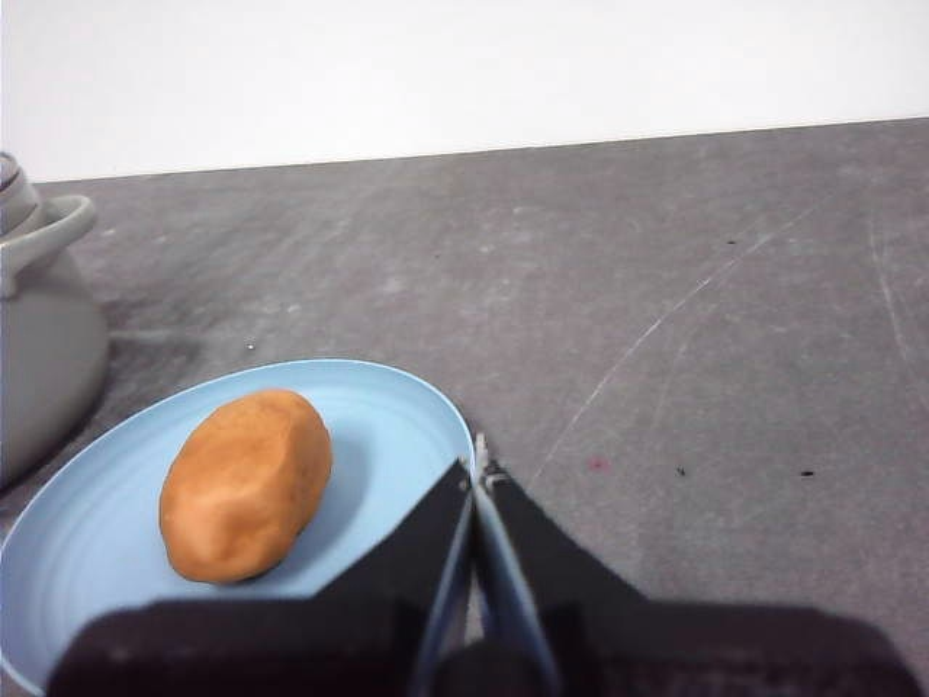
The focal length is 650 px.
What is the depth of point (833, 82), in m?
0.660
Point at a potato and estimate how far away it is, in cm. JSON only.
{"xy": [247, 479], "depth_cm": 24.5}
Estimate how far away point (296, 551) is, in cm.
28.1
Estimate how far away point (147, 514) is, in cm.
30.6
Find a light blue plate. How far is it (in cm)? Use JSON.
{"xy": [84, 558], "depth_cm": 28.7}
